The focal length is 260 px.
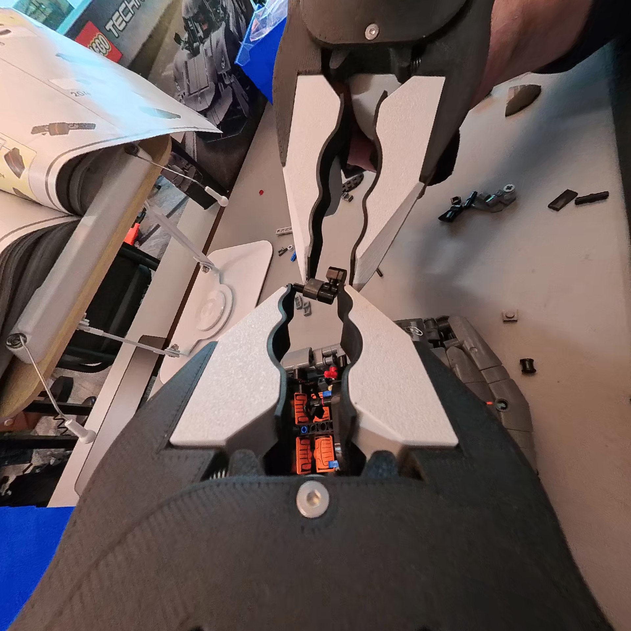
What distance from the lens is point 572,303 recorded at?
0.563ft

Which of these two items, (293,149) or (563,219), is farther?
(563,219)

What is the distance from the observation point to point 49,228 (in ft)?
0.664

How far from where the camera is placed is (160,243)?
8.801 feet

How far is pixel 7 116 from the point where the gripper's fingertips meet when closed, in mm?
279

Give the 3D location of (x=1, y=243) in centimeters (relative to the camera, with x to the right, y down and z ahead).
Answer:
(-21.1, -4.8, 17.8)

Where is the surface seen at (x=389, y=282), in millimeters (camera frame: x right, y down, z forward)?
(70, -32, 251)

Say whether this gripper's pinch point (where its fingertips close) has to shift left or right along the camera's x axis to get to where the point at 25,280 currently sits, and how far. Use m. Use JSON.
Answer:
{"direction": "left", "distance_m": 0.217}

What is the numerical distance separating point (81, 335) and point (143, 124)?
3.591 ft

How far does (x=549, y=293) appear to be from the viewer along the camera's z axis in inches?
7.11

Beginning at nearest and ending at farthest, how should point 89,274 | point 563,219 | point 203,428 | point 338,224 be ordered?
point 203,428
point 563,219
point 89,274
point 338,224

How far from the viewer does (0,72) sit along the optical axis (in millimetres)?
224

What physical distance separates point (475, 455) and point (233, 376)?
66 mm

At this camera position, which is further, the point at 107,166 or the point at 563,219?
the point at 107,166

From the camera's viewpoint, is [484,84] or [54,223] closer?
[484,84]

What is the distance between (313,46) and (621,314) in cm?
22.4

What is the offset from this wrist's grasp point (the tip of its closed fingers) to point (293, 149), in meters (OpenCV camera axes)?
(-0.011, -0.069, -0.016)

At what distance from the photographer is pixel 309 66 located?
0.126 m

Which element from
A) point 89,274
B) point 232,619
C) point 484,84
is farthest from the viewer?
point 89,274

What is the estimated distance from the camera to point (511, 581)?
40mm

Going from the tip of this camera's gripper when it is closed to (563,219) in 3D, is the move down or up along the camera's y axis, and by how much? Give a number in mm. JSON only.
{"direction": "up", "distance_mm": 54}

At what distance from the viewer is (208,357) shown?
0.087 metres

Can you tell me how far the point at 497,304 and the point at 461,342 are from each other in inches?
2.32

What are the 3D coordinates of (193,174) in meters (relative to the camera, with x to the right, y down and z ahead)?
(-0.222, -0.257, 0.481)

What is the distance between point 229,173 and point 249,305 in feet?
1.072

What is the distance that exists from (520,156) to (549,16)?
95mm

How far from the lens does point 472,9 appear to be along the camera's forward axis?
10.3 centimetres
